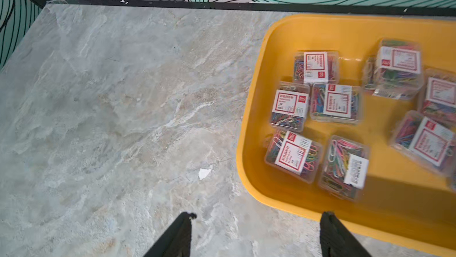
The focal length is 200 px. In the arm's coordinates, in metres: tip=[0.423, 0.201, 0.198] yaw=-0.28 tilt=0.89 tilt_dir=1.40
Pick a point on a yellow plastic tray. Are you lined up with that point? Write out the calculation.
Yellow plastic tray: at (408, 211)
Spot straight below the gripper: (271, 212)
Offset right in the image ≈ 0.173 m
Offset up in the image ≈ 0.002 m
Image right, in the arm's axes = (cos(yaw), sin(yaw)) = (cos(-0.28), sin(-0.28)) = (0.961, -0.276)
Image up, in the arm's axes = (-sin(yaw), cos(yaw)) = (0.276, 0.961)
Move = offset right × image right + offset up × image up = 0.173 × (0.961, -0.276) + 0.002 × (0.276, 0.961) = (0.167, -0.046) m
Goal = tip + move = (0.423, 0.201) + (0.167, -0.046) = (0.590, 0.155) m
Distance to move = √(0.167² + (-0.046)²) = 0.173 m
Lined up (within 0.02 m)? 0.173 ≥ 0.02, so no
